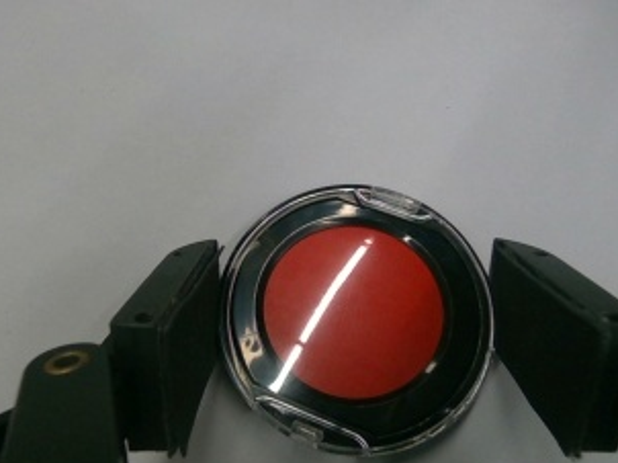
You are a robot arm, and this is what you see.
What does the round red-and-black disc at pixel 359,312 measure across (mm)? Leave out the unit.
51
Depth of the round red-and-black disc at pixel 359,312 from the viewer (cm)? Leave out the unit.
8.4
